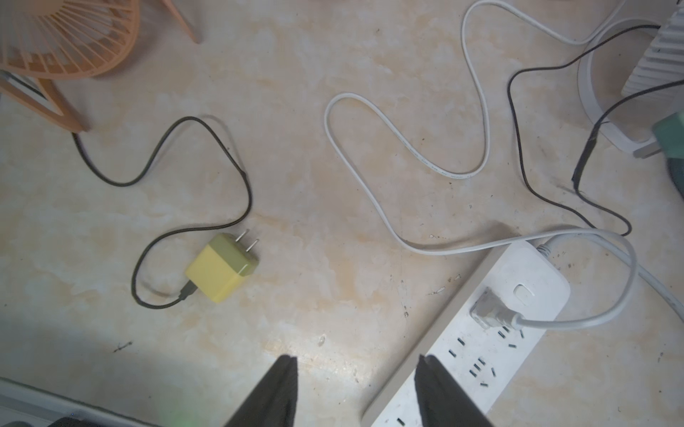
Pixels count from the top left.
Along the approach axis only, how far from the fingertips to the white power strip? 107 mm
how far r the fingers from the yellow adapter 147 mm
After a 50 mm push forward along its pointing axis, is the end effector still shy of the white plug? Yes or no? yes
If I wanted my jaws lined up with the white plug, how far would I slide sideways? right 119 mm
